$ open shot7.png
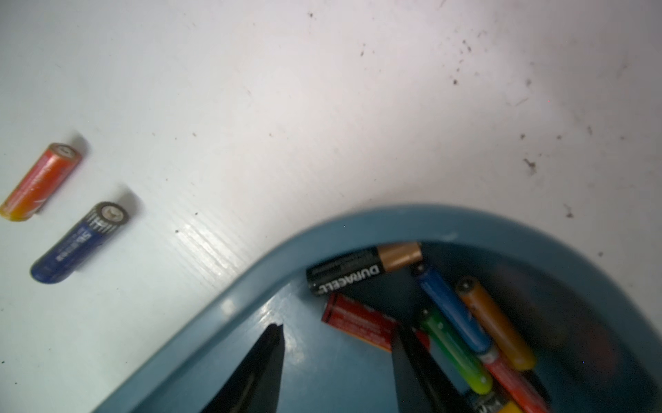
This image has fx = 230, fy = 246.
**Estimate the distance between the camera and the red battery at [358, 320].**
0.103 meters

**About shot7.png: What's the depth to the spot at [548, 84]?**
0.090 meters

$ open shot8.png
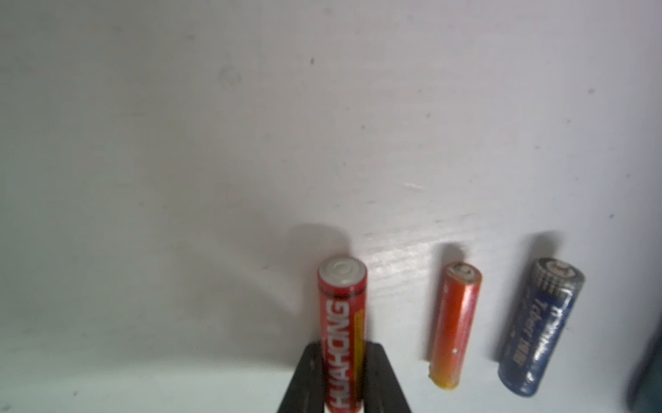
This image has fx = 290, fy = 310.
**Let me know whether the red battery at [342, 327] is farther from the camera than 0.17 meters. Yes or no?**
no

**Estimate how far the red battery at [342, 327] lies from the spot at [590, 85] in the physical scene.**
0.089 meters

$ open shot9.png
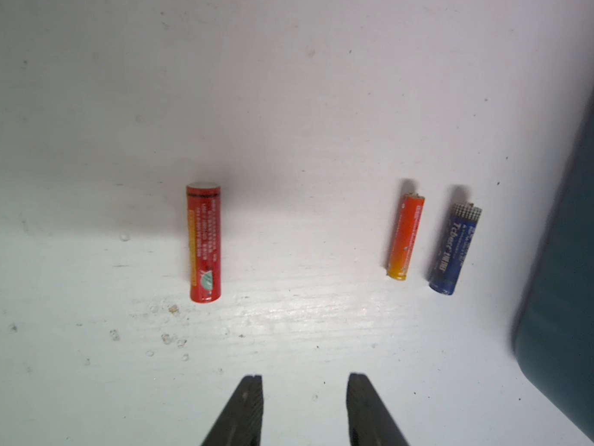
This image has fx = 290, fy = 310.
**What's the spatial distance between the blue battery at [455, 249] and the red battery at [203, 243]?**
0.127 meters

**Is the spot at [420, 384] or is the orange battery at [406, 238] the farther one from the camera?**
the spot at [420, 384]

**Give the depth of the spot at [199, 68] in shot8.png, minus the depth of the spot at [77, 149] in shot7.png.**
-0.043 meters

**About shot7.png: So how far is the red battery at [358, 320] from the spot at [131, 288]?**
0.112 meters

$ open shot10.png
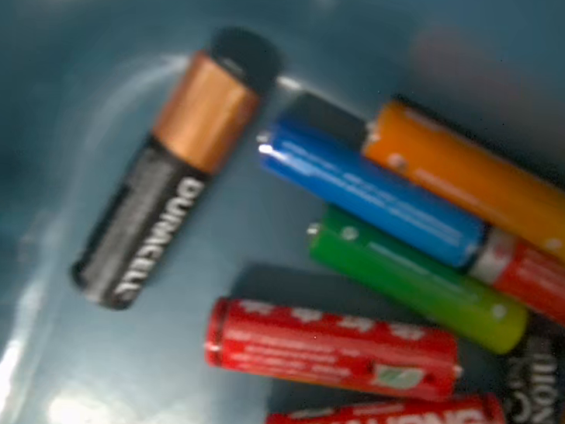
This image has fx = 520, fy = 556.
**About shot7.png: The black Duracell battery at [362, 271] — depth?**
0.097 meters

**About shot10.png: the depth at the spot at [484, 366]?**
0.106 meters

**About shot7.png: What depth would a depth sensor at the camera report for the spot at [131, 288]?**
0.114 meters

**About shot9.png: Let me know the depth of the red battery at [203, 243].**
0.125 meters

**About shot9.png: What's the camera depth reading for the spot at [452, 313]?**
0.179 meters

